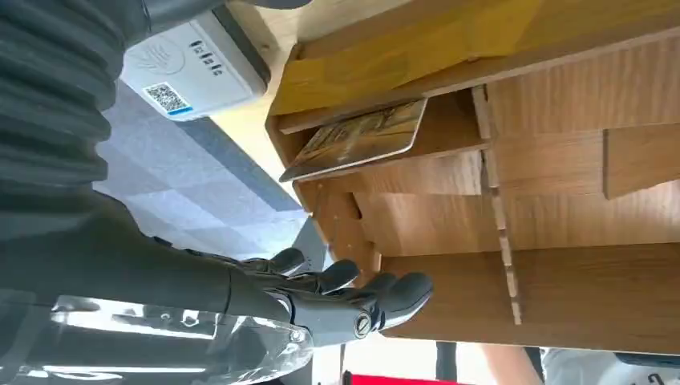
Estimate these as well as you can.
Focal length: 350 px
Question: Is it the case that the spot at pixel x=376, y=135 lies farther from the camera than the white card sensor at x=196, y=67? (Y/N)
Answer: N

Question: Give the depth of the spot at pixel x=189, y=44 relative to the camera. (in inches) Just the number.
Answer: 7.4

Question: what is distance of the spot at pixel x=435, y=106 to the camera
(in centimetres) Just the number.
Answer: 17.1

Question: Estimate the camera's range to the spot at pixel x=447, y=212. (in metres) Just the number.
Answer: 0.232

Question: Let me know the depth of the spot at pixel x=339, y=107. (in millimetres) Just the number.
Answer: 164

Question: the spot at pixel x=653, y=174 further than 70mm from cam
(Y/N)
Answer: Y

